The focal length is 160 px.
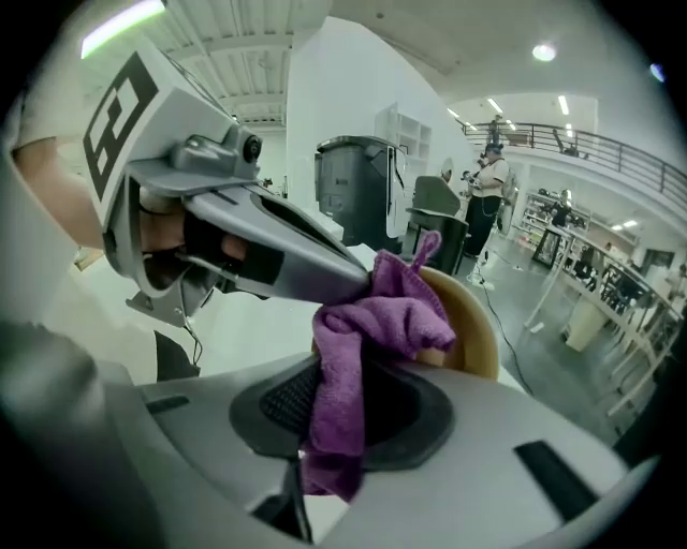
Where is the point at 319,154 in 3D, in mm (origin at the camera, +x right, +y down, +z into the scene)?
(-187, -910, 1105)

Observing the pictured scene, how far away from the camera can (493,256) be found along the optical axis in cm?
175.1

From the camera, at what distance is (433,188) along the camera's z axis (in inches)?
37.94

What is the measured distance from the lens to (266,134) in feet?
8.756

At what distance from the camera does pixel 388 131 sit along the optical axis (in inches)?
64.45

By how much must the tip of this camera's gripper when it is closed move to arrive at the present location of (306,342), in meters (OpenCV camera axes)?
(-0.049, 0.057, 0.126)

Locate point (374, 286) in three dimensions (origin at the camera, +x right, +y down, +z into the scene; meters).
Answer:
(0.019, 0.010, 0.098)

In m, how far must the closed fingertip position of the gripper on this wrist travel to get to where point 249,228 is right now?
0.090

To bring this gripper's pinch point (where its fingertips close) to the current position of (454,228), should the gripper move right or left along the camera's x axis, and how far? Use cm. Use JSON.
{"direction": "right", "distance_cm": 14.5}

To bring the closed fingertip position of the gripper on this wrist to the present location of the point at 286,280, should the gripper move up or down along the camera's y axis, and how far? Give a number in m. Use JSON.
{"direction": "up", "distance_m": 0.049}

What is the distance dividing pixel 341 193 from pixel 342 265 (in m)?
1.139

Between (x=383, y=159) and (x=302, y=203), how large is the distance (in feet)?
2.308

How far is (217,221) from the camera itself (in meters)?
0.053

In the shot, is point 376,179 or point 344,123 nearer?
point 376,179

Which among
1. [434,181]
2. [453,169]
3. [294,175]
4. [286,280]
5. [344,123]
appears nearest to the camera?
[286,280]

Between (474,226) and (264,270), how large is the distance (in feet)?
7.369

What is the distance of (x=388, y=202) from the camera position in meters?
1.164

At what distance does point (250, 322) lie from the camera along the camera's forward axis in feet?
0.844

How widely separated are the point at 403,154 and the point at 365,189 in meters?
0.495

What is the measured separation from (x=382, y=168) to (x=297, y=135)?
0.704m

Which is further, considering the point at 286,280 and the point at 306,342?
the point at 306,342

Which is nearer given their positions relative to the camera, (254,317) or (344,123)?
(254,317)

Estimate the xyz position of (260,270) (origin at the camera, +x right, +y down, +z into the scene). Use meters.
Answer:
(-0.037, 0.000, 0.068)

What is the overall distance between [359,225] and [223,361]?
43.60 inches

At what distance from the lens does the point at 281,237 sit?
0.224 feet

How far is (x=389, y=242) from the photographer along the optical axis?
4.450ft

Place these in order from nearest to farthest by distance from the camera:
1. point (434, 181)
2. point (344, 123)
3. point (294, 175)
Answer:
point (434, 181), point (294, 175), point (344, 123)
